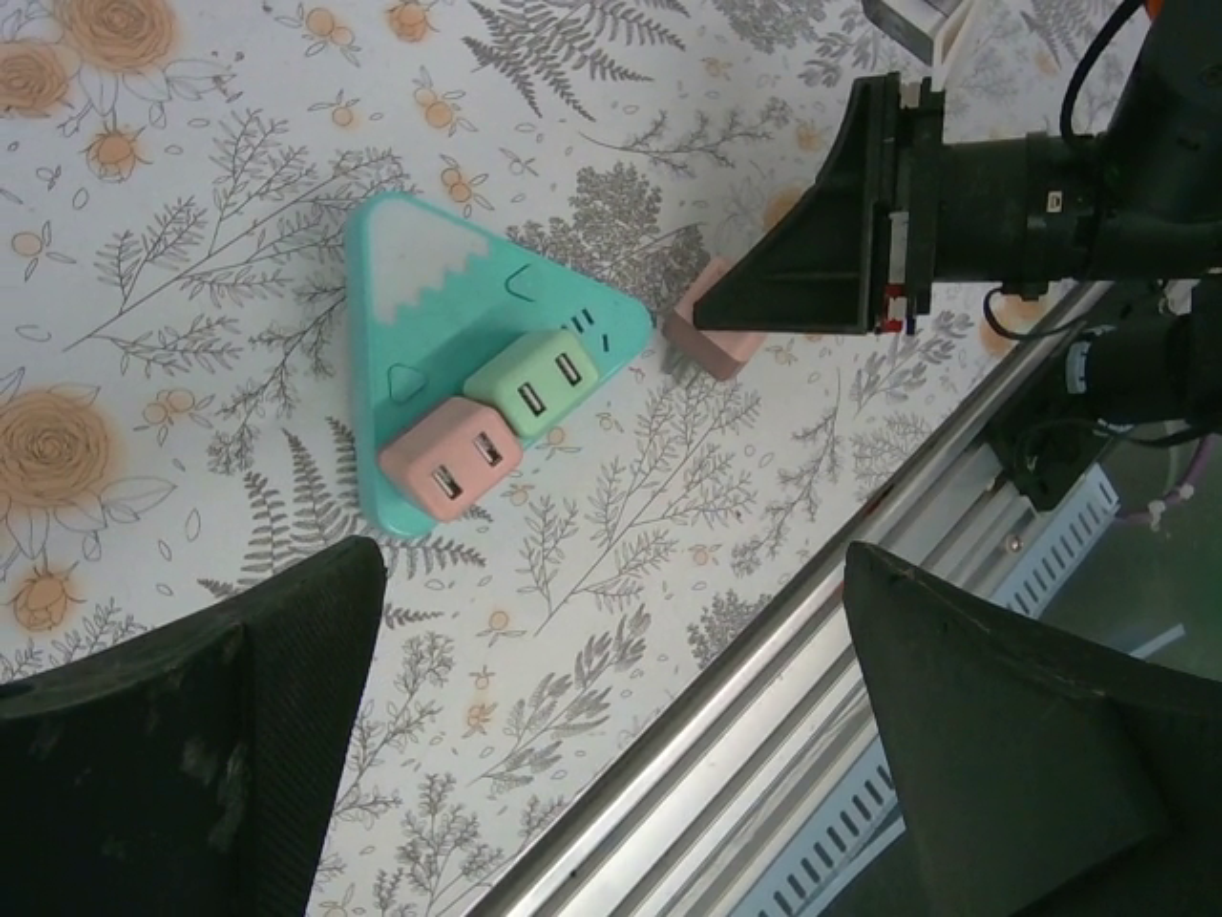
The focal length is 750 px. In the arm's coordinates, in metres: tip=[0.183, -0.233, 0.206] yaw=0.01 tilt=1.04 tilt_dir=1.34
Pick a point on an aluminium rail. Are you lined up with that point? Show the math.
Aluminium rail: at (764, 707)
Going straight down, the gripper lands at: (443, 553)
Offset right in the image ≈ 0.169 m
Offset up in the image ≈ -0.080 m
Image right, in the arm's axes = (cos(yaw), sin(yaw)) = (cos(0.01), sin(0.01)) = (1.000, 0.010)
Image up, in the arm's axes = (-sin(yaw), cos(yaw)) = (-0.010, 1.000)
Move = offset right * image right + offset up * image up = 0.169 * (1.000, 0.010) + (-0.080) * (-0.010, 1.000) = (0.170, -0.078) m
New position = tip + move = (0.183, -0.233) + (0.170, -0.078) = (0.353, -0.311) m
Distance to move = sqrt(0.170^2 + (-0.078)^2) = 0.187 m
Lined up (within 0.02 m)? 0.187 >= 0.02, so no
